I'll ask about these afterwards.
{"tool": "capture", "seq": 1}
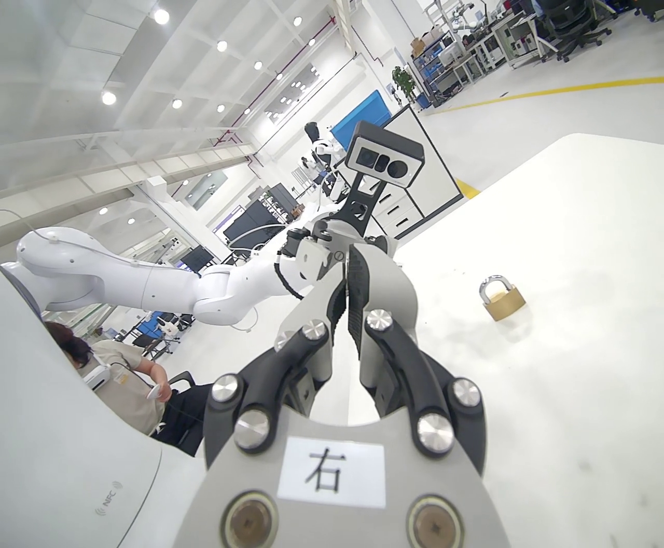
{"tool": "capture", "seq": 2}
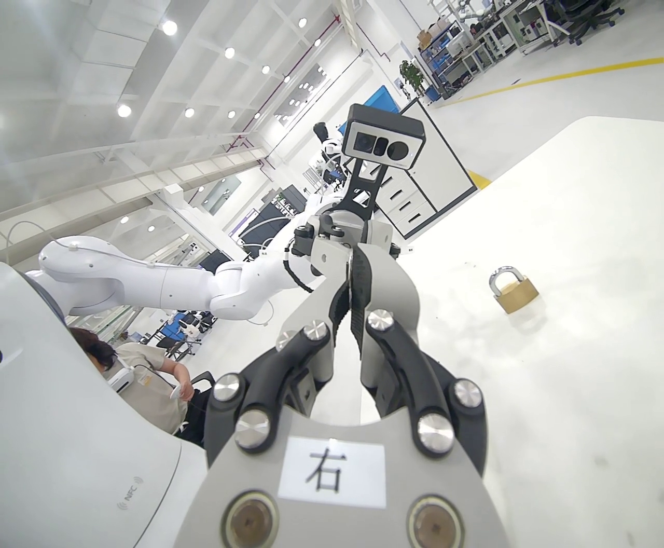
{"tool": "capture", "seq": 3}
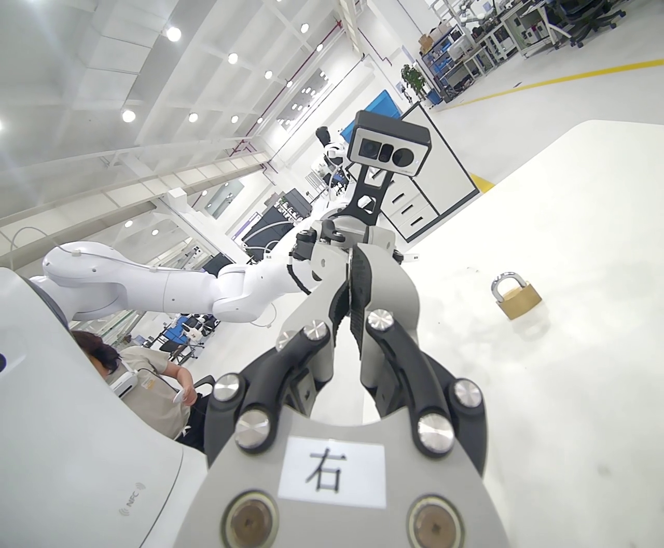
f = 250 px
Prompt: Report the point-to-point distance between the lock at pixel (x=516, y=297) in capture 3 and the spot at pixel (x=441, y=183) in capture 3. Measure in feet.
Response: 7.0 ft.

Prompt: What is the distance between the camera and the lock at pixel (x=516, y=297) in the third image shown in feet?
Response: 0.9 ft.

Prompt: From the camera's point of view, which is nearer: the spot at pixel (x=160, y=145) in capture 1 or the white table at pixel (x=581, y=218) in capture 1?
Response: The white table at pixel (x=581, y=218) in capture 1.

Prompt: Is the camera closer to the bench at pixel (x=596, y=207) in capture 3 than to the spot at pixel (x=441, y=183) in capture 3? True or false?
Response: True.

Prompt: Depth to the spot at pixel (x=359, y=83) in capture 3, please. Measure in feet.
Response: 19.7 ft.

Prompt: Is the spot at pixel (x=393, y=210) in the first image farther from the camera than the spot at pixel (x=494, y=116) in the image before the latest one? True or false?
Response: False.

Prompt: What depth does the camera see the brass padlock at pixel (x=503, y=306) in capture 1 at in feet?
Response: 1.0 ft.

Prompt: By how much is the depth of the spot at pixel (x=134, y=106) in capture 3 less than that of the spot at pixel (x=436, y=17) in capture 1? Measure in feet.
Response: 5.2 ft.

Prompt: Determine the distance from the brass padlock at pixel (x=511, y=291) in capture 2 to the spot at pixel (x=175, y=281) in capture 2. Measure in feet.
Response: 1.8 ft.

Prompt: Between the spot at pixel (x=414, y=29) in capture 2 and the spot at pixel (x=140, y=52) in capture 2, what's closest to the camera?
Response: The spot at pixel (x=140, y=52) in capture 2.

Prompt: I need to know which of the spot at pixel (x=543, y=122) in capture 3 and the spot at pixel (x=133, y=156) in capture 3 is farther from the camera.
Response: The spot at pixel (x=133, y=156) in capture 3.

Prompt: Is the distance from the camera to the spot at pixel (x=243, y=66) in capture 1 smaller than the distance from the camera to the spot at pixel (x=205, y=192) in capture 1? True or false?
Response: True.

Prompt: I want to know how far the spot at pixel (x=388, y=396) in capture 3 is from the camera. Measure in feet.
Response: 0.3 ft.

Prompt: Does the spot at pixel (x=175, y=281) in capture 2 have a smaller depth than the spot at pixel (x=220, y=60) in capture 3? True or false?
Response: True.

